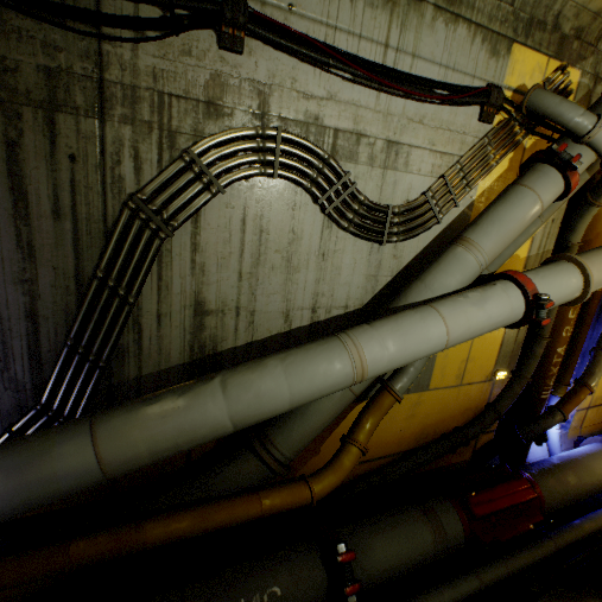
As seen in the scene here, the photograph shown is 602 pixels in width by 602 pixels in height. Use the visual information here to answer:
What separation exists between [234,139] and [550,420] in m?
6.33

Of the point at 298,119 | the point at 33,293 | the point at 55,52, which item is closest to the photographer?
the point at 55,52

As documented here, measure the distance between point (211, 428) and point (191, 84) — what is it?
2745mm

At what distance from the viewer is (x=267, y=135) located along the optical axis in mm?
3460

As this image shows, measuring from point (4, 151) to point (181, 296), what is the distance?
1.66 metres

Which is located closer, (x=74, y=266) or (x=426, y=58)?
(x=74, y=266)

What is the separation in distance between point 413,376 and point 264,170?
2760 mm

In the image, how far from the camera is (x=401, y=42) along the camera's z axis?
12.3 ft

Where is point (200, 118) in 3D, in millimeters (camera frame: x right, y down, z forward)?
(-850, -1547, 3274)

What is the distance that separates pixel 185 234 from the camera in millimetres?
3521

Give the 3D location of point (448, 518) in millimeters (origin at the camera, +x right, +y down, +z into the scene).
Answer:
(1923, 2835, 4847)

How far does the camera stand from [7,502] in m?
2.42

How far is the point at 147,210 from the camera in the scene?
3.25 m

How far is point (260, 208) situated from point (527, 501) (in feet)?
18.3

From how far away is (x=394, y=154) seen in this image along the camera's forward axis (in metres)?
4.11

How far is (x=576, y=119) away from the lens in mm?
4046

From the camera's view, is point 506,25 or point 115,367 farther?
point 506,25

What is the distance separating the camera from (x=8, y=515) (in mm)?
2471

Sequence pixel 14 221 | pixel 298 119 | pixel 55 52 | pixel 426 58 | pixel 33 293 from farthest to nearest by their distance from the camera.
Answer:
pixel 426 58
pixel 298 119
pixel 33 293
pixel 14 221
pixel 55 52

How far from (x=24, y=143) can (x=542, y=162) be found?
5.01 meters

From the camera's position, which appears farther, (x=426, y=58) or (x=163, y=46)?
(x=426, y=58)

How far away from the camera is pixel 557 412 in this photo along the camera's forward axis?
6.06 meters

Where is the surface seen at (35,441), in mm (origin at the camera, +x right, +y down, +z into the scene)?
(-1758, 930, 2580)
